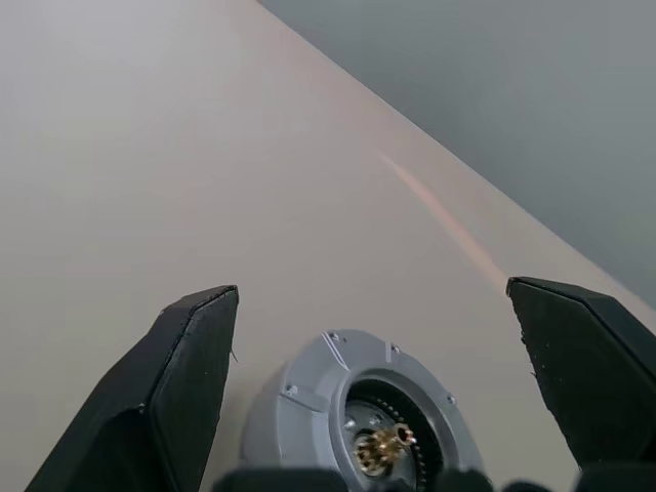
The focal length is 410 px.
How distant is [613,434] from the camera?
0.223ft

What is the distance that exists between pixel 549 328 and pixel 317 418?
6.9 centimetres

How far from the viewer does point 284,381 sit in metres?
0.12

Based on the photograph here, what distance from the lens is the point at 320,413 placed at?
0.12m

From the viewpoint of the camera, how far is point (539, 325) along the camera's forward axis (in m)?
0.09

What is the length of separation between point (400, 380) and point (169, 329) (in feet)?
0.30

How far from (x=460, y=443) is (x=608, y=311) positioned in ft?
0.27

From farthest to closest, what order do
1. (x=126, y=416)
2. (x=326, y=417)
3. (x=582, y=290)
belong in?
(x=326, y=417), (x=582, y=290), (x=126, y=416)

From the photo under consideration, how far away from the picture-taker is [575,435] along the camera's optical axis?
7.8 cm

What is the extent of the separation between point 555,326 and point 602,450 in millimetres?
24

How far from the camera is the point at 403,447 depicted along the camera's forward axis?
0.433 feet

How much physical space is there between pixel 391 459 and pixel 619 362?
0.277ft

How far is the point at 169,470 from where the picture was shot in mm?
62

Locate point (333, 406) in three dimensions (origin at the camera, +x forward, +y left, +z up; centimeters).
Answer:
(12.4, -0.2, -4.9)

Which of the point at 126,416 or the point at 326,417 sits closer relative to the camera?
the point at 126,416

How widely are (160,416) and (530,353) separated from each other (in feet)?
0.26

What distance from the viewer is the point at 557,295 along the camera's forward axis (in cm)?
8.5

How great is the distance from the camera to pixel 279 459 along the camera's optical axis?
0.348ft

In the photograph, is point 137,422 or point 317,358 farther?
point 317,358

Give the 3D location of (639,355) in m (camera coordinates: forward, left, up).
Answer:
(0.065, -0.050, -0.017)

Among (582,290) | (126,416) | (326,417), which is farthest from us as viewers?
(326,417)

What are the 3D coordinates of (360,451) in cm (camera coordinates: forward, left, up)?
(12.8, -1.0, -6.5)

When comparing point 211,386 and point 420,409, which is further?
point 420,409
